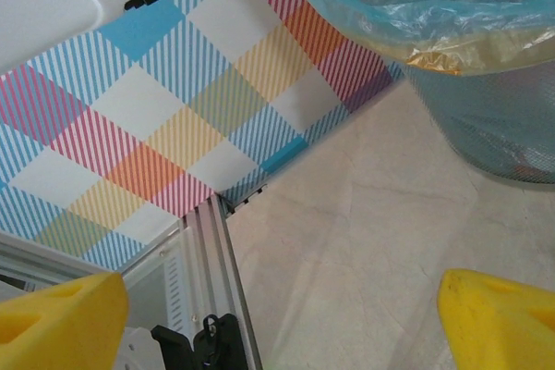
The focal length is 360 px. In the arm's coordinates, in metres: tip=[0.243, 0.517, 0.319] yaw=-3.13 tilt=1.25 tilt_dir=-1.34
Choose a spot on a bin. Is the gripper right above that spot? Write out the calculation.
Bin: at (501, 115)
Going straight down, the gripper lands: below the picture
Error right in the picture ≈ 0.091 m
Error up in the picture ≈ 0.166 m
Picture right, in the arm's axes = (cos(yaw), sin(yaw)) = (cos(-3.13), sin(-3.13)) = (-1.000, -0.012)
Picture up, in the arm's axes = (-sin(yaw), cos(yaw)) = (0.012, -1.000)
Move = error right × picture right + error up × picture up = 0.091 × (-1.000, -0.012) + 0.166 × (0.012, -1.000) = (-0.089, -0.167) m
Target = tip + move = (0.243, 0.517) + (-0.089, -0.167) = (0.154, 0.350) m
Length of the move = √((-0.089)² + (-0.167)²) = 0.189 m
Lined up (within 0.02 m)? 0.189 ≥ 0.02, so no
